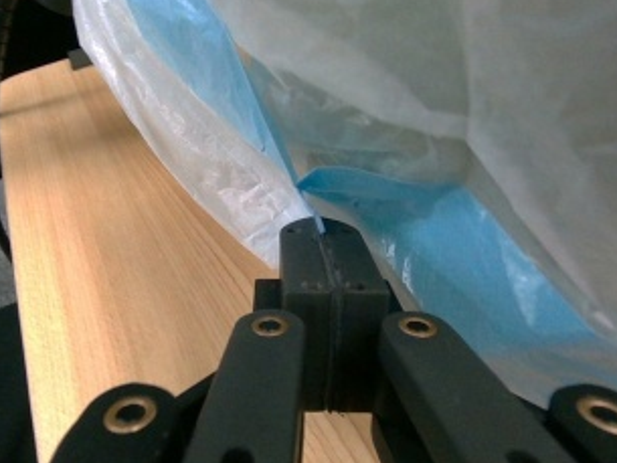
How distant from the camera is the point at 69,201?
22.8 centimetres

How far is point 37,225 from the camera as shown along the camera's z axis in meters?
0.215

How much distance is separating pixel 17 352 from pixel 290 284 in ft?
0.781

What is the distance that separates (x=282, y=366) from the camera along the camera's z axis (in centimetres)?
6.1

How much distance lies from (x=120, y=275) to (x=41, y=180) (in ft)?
0.354

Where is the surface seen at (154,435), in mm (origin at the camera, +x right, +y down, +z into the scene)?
(-18, 24, 51)

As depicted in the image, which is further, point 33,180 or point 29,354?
point 33,180

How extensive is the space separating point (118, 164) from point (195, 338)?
0.139m

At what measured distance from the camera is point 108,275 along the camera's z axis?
0.185m

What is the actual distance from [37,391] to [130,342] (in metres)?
0.034

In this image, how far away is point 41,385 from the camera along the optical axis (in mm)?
149

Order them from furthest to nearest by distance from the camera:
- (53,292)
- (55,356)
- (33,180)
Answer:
1. (33,180)
2. (53,292)
3. (55,356)

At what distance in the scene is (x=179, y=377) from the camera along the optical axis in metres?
0.148

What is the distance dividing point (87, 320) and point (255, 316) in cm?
12.6

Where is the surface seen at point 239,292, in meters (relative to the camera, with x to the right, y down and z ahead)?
(-0.027, 0.024, 0.172)

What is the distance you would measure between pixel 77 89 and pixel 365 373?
34.9 cm

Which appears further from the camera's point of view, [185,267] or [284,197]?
[185,267]

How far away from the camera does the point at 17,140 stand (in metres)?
0.285

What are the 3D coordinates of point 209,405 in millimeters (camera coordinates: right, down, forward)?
(-12, 21, 53)

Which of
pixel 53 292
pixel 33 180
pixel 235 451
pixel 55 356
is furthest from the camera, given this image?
pixel 33 180

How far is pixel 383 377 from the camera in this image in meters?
0.074

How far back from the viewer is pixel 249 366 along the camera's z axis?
0.199 ft

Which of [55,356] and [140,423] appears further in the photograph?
[55,356]
